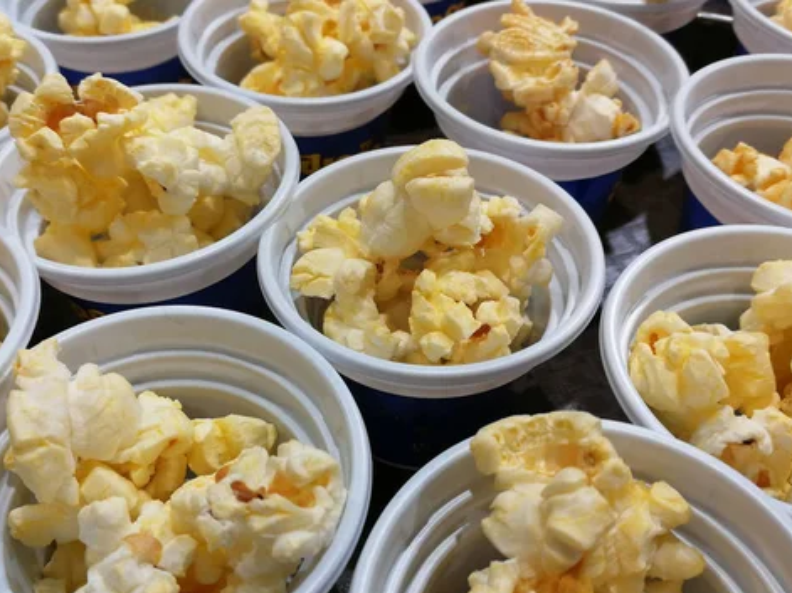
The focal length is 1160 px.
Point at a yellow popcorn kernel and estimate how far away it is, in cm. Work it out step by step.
Location: (42, 524)
Edge pixels: (9, 524), (78, 524)
Span in pixels = 78 − 9 = 69 px
True span ≈ 1.3 cm
Distance = focal length × true span / span in pixels = 1160 × 1.3 / 69 = 21.9 cm
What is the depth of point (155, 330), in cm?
24.1
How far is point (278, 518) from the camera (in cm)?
19.8
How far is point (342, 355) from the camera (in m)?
0.237
